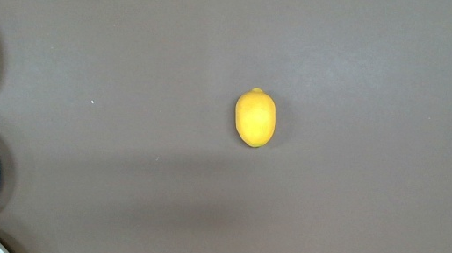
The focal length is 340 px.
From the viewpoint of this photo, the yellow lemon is 51 cm away.
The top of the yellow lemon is 6 cm above the table.
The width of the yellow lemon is 6 cm.
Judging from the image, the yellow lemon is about 9 cm long.
